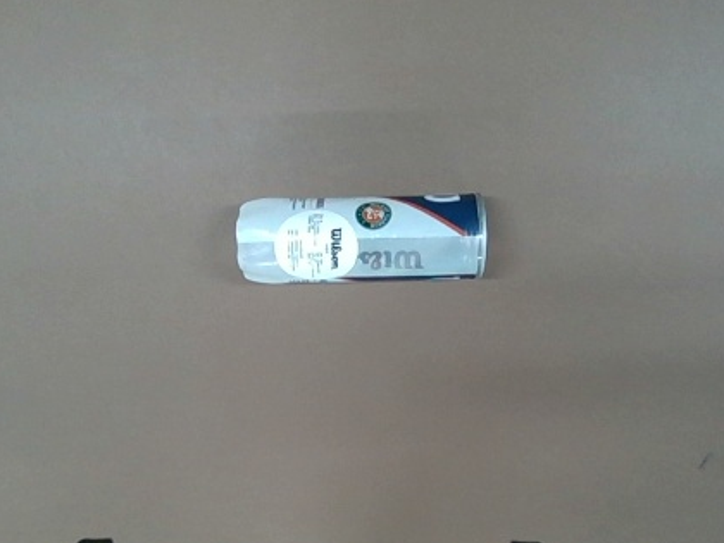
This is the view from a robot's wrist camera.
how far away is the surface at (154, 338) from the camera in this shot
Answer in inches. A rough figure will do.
Approx. 25 in
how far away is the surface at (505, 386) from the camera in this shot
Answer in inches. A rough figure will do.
Approx. 26 in
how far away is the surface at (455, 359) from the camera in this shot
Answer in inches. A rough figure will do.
Approx. 25 in
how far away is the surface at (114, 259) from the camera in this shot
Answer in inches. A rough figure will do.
Approx. 25 in
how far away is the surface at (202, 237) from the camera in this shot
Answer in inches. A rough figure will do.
Approx. 25 in
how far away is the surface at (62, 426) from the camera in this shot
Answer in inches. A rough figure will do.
Approx. 26 in
